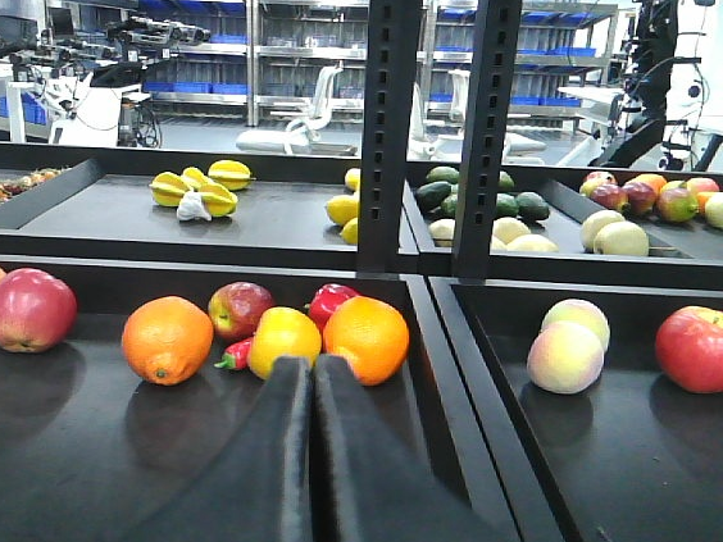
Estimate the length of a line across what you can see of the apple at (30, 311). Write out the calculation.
True span ≈ 9.4 cm
Edges: (30, 268), (30, 351)
Span in pixels = 351 − 268 = 83 px
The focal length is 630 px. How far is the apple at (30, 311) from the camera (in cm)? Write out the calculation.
Distance = focal length × true span / span in pixels = 630 × 9.4 / 83 = 71.3 cm
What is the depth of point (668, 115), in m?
2.241
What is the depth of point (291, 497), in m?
0.072
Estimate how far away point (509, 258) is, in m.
0.900
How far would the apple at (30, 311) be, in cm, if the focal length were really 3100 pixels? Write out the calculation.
Distance = focal length × true span / span in pixels = 3100 × 9.4 / 83 = 351.1 cm
